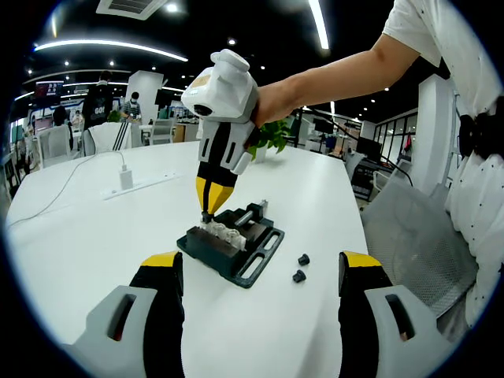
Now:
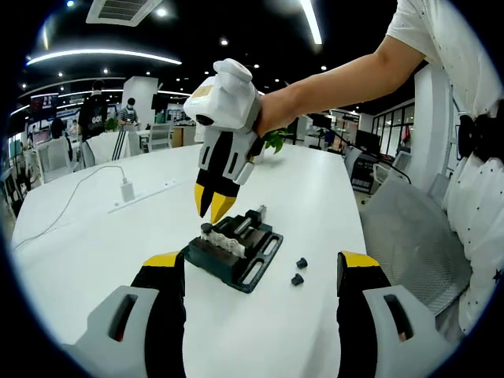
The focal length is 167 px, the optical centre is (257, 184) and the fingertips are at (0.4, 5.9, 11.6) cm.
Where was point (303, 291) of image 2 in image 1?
[304, 288]
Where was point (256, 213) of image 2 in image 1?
[258, 206]
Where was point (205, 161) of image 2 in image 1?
[205, 154]
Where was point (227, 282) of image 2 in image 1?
[226, 275]
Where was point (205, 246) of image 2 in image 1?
[203, 236]
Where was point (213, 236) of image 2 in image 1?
[212, 225]
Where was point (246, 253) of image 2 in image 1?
[246, 245]
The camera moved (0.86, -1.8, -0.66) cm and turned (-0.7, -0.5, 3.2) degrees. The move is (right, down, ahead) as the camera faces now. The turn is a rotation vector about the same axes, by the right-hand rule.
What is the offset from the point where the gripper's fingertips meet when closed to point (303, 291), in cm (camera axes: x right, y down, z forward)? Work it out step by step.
Match in image 1: (304, 288)
Lens distortion: too large to triangulate
Depth ≈ 20.8 cm
Right of the camera ≈ 6.9 cm
Down from the camera ≈ 16.3 cm
Offset = (right, down, depth) − fingertips = (6.9, 16.3, 20.8) − (0.4, 5.9, 11.6) = (6.5, 10.4, 9.2) cm
Between the fingers? no
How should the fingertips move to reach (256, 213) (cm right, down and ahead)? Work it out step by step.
Match in image 1: (258, 206)
Lens distortion: small
Corrected for the turn = (258, 206) rotated by (0.7, 0.5, -3.2) degrees = (261, 204)
Parallax in y = 204 − 213 = -9 px, too small to triangulate
Depth ≈ 33.1 cm
Right of the camera = (x − centre x) × depth / focal length = (256 − 257) × 33.1 / 167 = -0.2 cm
Down from the camera = (y − centre y) × depth / focal length = (213 − 184) × 33.1 / 167 = 5.7 cm
Offset = (right, down, depth) − fingertips = (-0.2, 5.7, 33.1) − (0.4, 5.9, 11.6) = (-0.6, -0.2, 21.5) cm
Between the fingers? no
